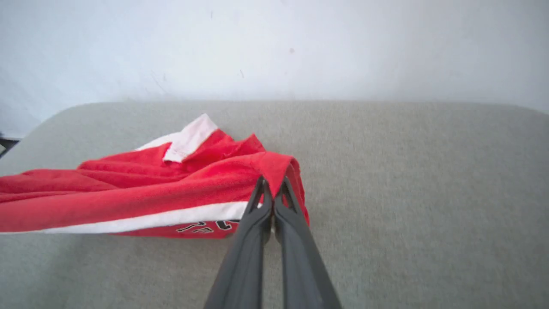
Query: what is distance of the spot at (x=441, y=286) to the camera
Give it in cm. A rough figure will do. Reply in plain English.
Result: Maybe 17 cm.
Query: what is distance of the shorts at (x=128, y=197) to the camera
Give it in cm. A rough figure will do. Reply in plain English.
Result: Close to 15 cm.
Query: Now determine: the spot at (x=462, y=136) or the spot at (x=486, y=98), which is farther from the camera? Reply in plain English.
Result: The spot at (x=486, y=98) is further away.
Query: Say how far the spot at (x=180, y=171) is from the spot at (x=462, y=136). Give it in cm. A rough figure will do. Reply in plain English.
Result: Estimated: 38 cm.
